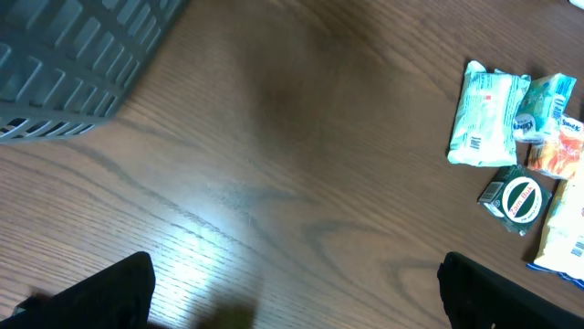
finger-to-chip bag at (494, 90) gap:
0.356 m.
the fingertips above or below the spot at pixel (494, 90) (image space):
Below.
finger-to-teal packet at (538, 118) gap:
0.377 m.
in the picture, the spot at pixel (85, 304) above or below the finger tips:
Below.
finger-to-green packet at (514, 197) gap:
0.372 m.
